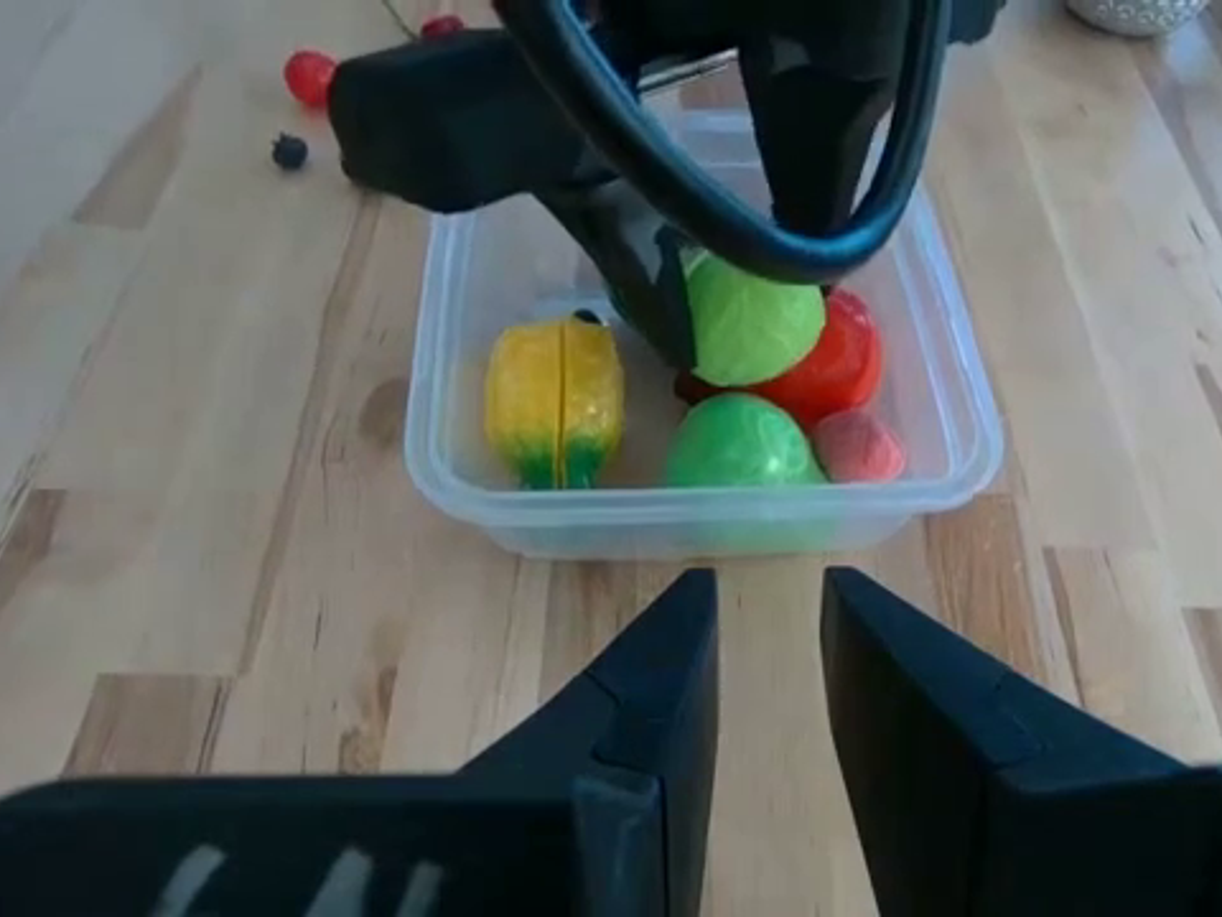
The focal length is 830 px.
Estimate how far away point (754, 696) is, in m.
0.267
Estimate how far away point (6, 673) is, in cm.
24.8
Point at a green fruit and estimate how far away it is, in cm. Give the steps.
Pixel: (757, 317)
Endpoints: (693, 320), (823, 320)
Size in the image = 823 - 693 = 130 px
Real size ~ 4.2 cm
Distance from the camera = focal length * real size / size in the image = 830 * 4.2 / 130 = 26.8 cm
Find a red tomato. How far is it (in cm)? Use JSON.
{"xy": [306, 67], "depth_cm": 38.3}
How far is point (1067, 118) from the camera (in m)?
0.462
